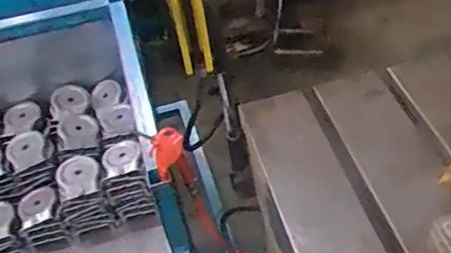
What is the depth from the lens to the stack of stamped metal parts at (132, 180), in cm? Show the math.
Opposite edges: (115, 143), (134, 218)
True size across the view ~ 19.2 cm
Size in the image = sqrt((134 - 115)**2 + (218 - 143)**2) = 77 px
Focal length ~ 530 px
Depth = focal length * true size / size in the image = 530 * 19.2 / 77 = 132.2 cm
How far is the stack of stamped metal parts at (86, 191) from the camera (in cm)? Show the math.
Opposite edges: (69, 158), (93, 232)
True size across the view ~ 18.8 cm
Size in the image = sqrt((93 - 69)**2 + (232 - 158)**2) = 78 px
Depth = focal length * true size / size in the image = 530 * 18.8 / 78 = 127.7 cm
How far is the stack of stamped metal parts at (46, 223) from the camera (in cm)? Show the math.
Opposite edges: (31, 191), (49, 250)
True size across the view ~ 14.9 cm
Size in the image = sqrt((49 - 31)**2 + (250 - 191)**2) = 62 px
Depth = focal length * true size / size in the image = 530 * 14.9 / 62 = 127.4 cm
